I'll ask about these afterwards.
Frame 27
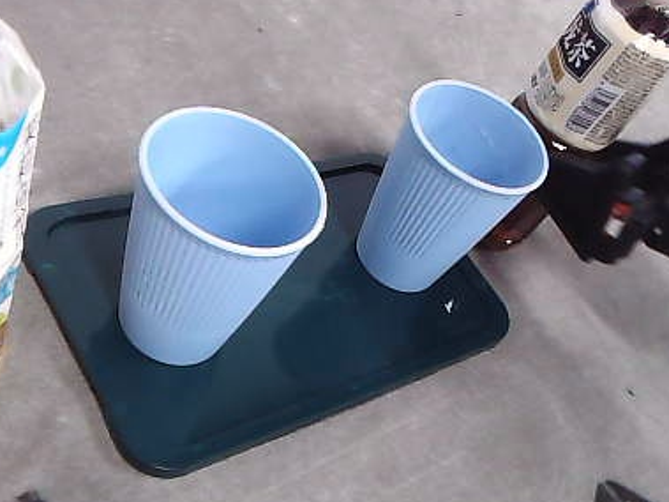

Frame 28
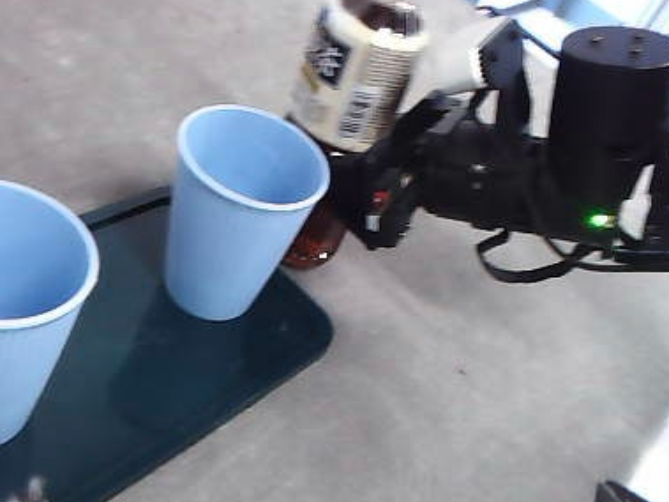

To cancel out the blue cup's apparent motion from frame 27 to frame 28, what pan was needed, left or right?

left

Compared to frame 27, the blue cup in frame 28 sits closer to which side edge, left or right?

left

